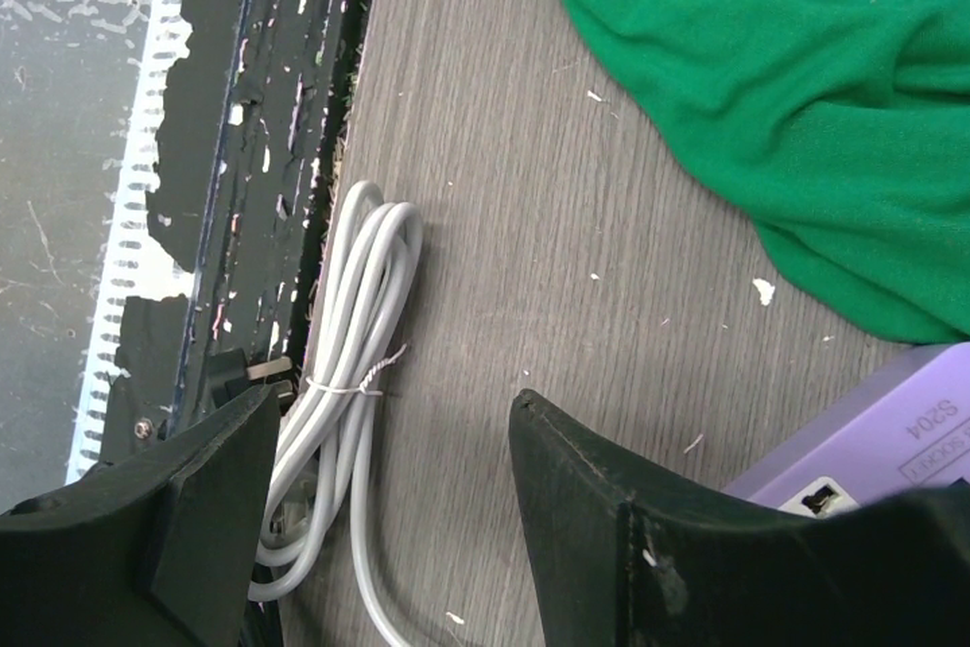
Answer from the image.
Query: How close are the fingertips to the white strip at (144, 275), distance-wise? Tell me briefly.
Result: Measured from the fingertips, the white strip at (144, 275) is 9 inches away.
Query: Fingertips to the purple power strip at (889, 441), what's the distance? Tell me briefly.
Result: The separation between the fingertips and the purple power strip at (889, 441) measures 6 inches.
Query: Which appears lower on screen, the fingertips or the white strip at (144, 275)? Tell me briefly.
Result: In the photo, the fingertips appear lower than the white strip at (144, 275).
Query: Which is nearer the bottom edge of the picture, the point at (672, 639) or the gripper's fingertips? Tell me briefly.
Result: The point at (672, 639) is nearer the bottom of the picture than the gripper's fingertips.
